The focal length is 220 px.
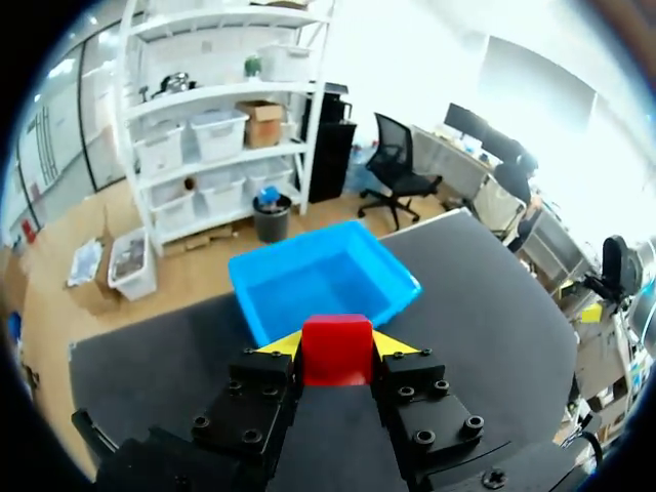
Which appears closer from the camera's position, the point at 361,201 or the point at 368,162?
the point at 368,162

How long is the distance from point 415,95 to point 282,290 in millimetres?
2737

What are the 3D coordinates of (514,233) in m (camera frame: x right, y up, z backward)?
(1.552, 0.155, -1.429)

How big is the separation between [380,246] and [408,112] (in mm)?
2540

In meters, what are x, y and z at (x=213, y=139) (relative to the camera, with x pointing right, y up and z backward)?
(-0.621, 0.557, -0.854)

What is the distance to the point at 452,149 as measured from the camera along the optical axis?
193.3 cm

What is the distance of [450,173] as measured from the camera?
8.652 feet

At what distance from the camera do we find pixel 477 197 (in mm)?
1512

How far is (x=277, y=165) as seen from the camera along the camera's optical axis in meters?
1.418

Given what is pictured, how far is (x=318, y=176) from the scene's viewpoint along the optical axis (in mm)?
1649

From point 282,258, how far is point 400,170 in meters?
1.393

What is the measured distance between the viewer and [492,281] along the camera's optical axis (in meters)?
0.448

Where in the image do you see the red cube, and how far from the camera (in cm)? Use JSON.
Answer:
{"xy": [336, 354], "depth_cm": 9.0}

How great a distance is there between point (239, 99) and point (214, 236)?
3.184 ft

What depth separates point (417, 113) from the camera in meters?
2.179

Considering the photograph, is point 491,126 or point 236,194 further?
point 491,126

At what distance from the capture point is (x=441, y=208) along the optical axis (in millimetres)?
2236

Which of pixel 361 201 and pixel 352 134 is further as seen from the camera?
pixel 361 201
